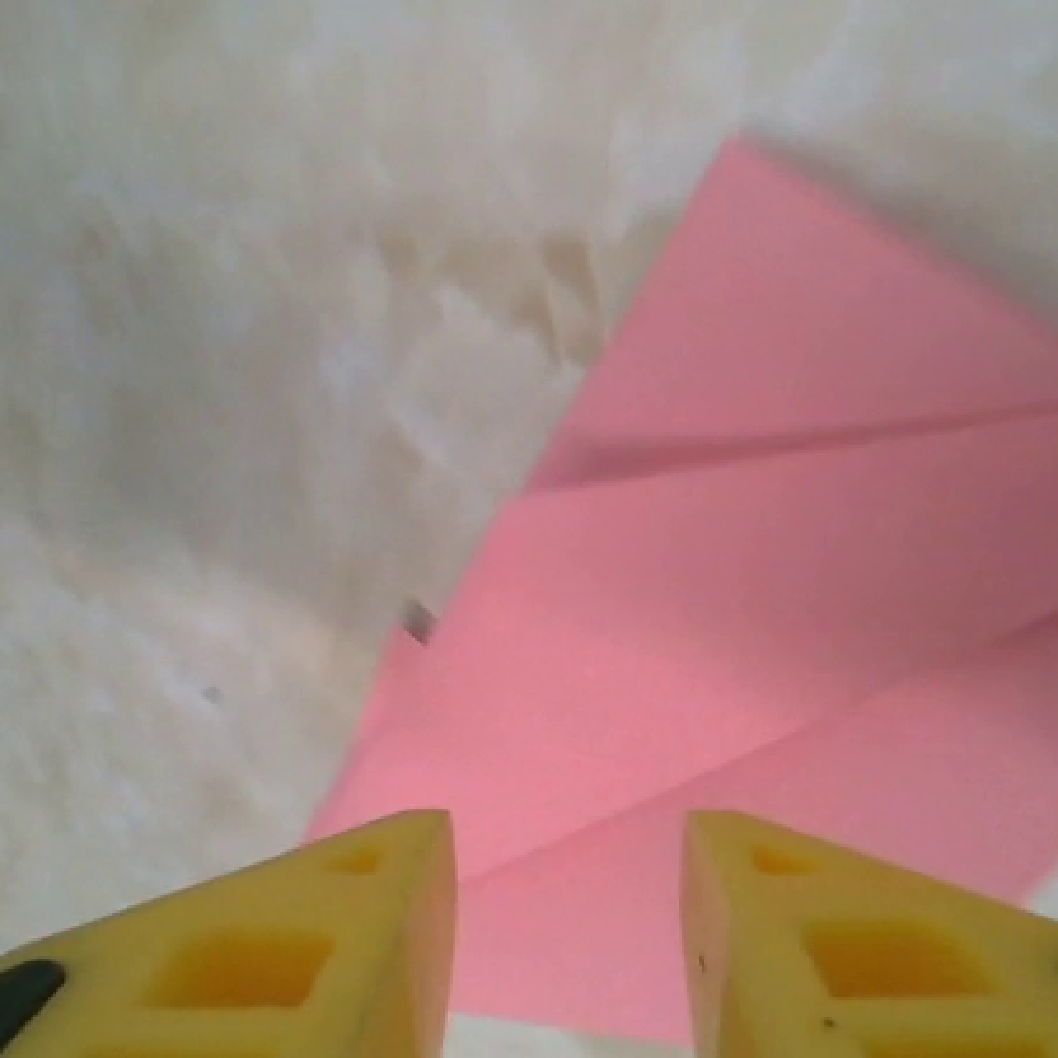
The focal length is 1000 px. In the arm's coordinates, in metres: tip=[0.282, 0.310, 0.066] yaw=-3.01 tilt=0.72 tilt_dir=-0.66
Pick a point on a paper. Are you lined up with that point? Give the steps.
Paper: at (860, 563)
Going straight down, the gripper lands at: (785, 737)
Offset right in the picture ≈ 0.011 m
Offset up in the picture ≈ 0.025 m
Picture right, in the arm's axes = (cos(yaw), sin(yaw)) = (cos(-3.01), sin(-3.01)) = (-0.991, -0.131)
Picture up, in the arm's axes = (-sin(yaw), cos(yaw)) = (0.131, -0.991)
Move = offset right × picture right + offset up × picture up = 0.011 × (-0.991, -0.131) + 0.025 × (0.131, -0.991) = (-0.008, -0.026) m
Target = tip + move = (0.282, 0.310) + (-0.008, -0.026) = (0.274, 0.284) m
Distance to move = √((-0.008)² + (-0.026)²) = 0.027 m
Lined up (within 0.02 m)? 0.027 ≥ 0.02, so no
